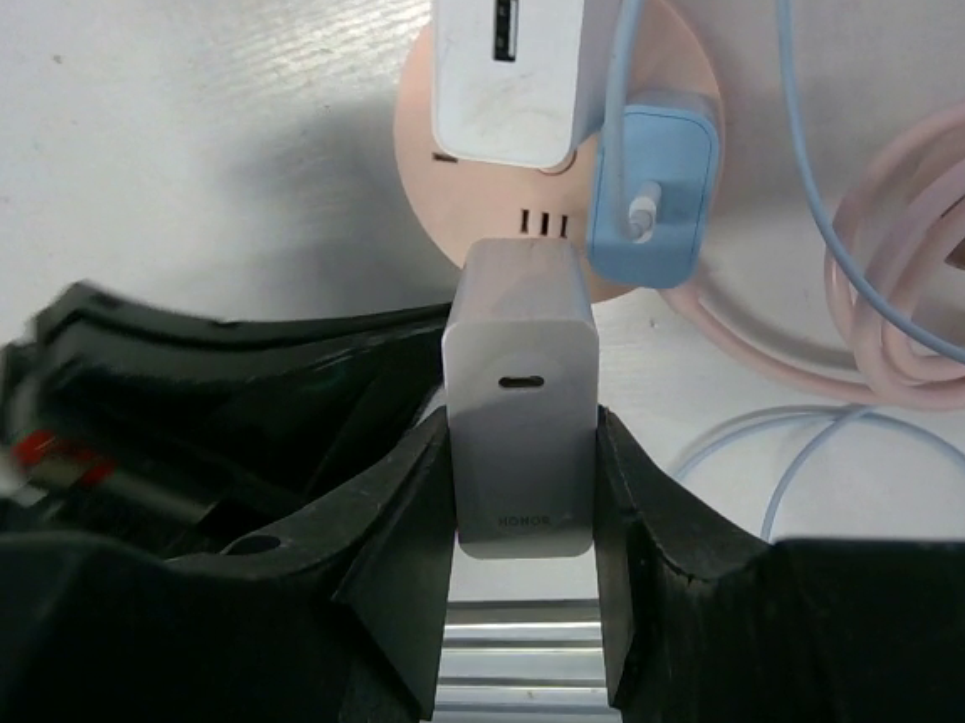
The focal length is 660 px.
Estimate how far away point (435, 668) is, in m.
0.120
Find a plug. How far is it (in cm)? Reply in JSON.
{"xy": [660, 183], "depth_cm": 15.2}
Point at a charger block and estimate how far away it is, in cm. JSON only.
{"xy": [522, 400], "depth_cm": 12.1}
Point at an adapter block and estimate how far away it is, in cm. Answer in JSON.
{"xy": [509, 49], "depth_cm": 13.3}
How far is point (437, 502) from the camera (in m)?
0.120
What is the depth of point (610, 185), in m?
0.155
